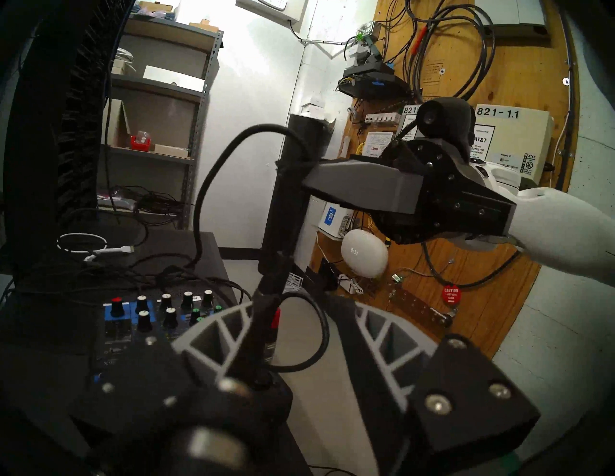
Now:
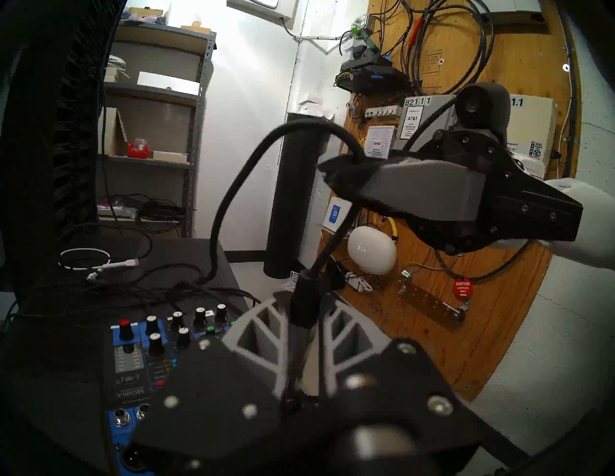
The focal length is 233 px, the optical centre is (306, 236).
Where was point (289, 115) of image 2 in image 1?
[291, 117]
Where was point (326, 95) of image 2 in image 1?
[329, 99]
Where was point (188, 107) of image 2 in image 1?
[192, 103]
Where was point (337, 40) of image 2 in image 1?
[343, 46]
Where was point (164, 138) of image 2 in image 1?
[166, 132]
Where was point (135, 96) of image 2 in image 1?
[140, 89]
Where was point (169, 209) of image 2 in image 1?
[167, 203]
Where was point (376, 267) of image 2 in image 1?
[367, 270]
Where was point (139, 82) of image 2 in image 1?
[145, 75]
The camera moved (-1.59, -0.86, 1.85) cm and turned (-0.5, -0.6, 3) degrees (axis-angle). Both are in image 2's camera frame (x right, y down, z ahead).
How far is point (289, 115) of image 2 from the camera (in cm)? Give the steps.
Same point in image 1: (291, 117)
Lens distortion: small
With the camera's turn undone = (291, 117) rotated by (0.5, 0.6, -3) degrees = (287, 115)
Parallax in x = 287 - 289 = -2 px, too small to triangulate
Estimated depth ~ 161.2 cm
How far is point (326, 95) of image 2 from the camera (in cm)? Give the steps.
Same point in image 1: (329, 99)
Lens distortion: too large to triangulate
Estimated depth ~ 164.2 cm
